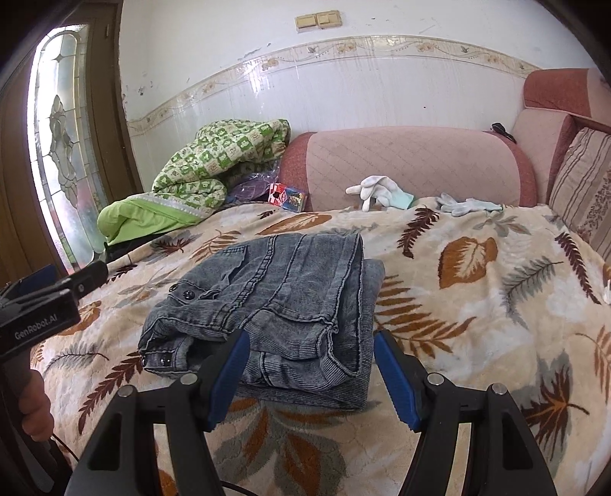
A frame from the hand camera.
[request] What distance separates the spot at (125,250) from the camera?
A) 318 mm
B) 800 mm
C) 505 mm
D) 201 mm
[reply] C
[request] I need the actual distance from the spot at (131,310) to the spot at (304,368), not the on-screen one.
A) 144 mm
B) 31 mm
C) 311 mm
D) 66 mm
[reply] C
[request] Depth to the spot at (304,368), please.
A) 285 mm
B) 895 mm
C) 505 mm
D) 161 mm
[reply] D
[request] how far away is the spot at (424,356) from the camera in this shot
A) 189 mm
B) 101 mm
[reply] A
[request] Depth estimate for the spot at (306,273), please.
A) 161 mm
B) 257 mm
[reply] B
